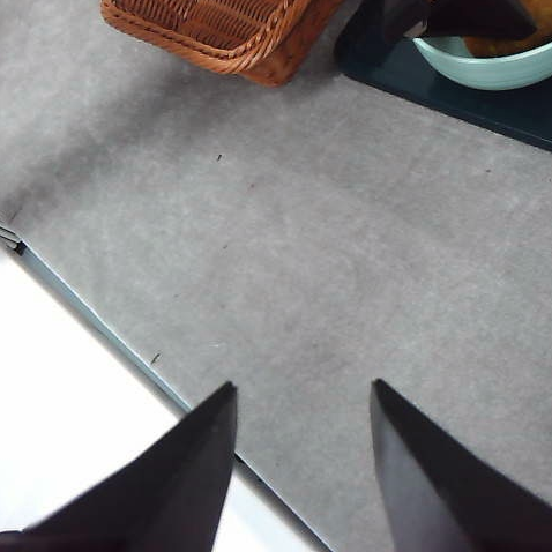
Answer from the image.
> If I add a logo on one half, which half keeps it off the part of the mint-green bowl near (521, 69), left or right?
Left
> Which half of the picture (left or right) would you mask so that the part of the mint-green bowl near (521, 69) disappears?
Right
